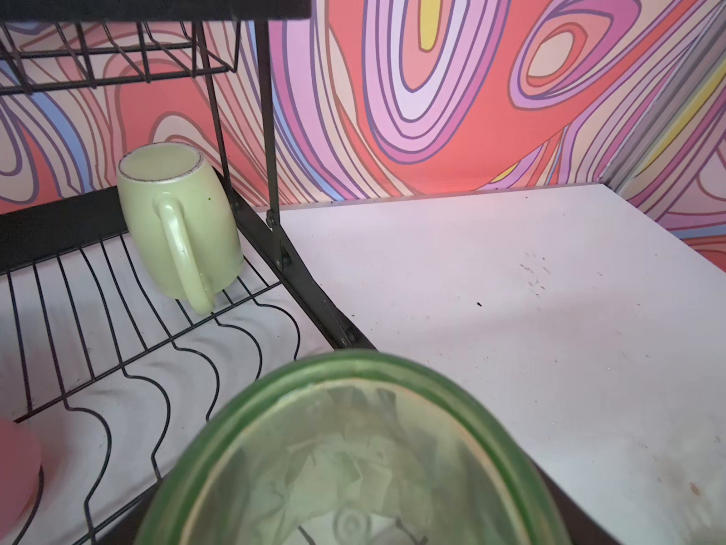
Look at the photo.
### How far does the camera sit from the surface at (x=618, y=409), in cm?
28.5 cm

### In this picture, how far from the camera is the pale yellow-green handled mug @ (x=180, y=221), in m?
0.216 m

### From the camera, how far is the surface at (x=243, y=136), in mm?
373 mm

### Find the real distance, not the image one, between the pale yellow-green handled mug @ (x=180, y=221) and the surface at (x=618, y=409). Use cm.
40.0 cm

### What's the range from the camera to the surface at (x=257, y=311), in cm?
27.3 cm

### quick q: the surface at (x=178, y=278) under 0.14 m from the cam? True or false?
False

